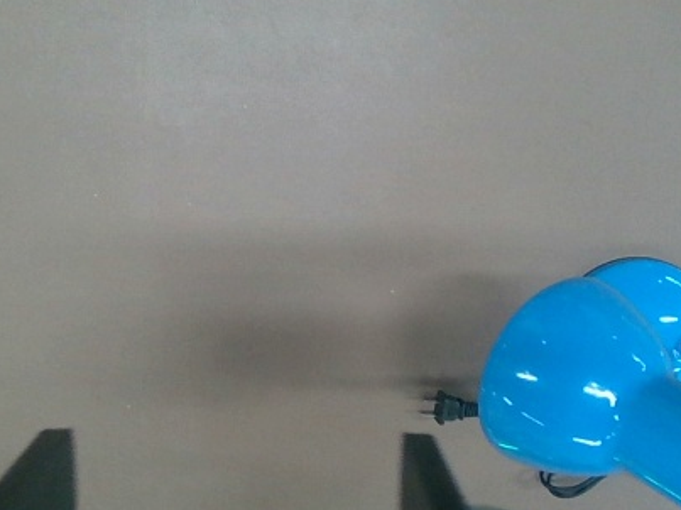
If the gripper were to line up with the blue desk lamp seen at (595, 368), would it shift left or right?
right

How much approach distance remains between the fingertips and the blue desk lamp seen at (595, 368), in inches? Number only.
6.3

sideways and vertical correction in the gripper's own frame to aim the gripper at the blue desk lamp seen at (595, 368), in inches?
right: 6.6, then down: 1.4

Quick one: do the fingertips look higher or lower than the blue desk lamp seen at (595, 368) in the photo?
lower

